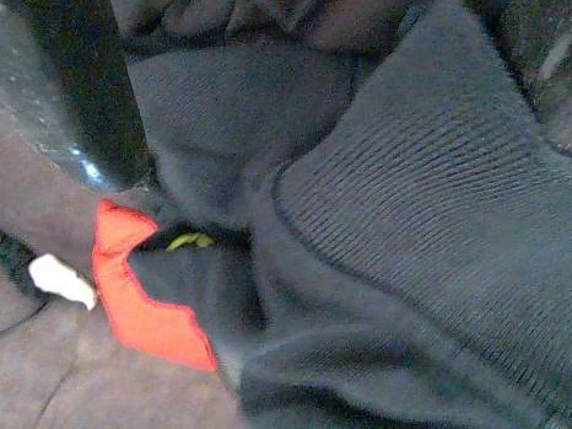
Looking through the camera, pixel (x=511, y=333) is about 102 mm away.
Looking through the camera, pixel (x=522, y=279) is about 96 mm away.
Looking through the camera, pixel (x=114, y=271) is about 731 mm away.
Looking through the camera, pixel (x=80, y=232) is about 792 mm away.
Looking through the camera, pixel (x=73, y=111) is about 70 mm away.
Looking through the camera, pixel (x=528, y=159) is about 81 mm away.
